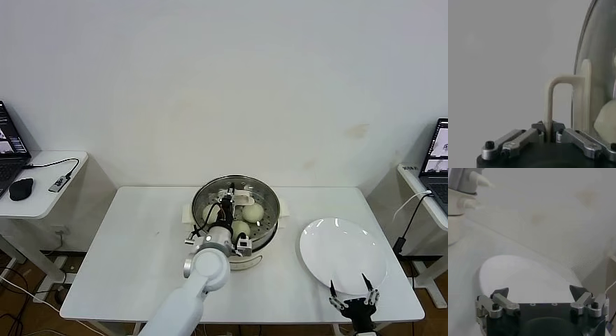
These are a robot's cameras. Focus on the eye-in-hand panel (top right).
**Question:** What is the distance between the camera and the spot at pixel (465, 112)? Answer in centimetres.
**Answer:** 50.3 centimetres or so.

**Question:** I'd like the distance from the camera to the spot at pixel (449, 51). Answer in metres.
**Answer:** Roughly 0.512 metres.

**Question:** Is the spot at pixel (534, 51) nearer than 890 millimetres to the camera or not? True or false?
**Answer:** true

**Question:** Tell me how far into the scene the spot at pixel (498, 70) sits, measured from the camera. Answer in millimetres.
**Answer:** Roughly 509 millimetres from the viewpoint.

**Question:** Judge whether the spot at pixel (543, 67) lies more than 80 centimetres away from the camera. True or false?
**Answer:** false

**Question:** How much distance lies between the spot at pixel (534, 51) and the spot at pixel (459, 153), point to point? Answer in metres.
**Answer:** About 0.323 metres apart.

